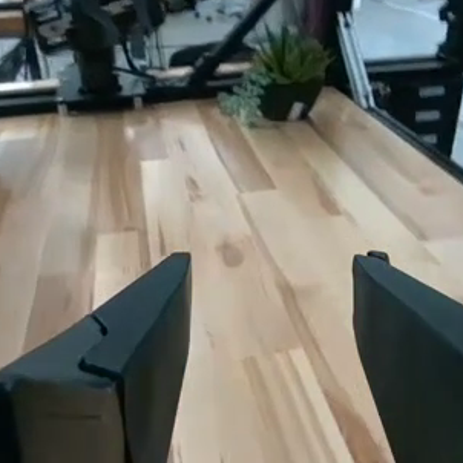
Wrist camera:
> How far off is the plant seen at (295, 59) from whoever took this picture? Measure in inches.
~24.6 inches
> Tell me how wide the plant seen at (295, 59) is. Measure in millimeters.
~92 millimeters
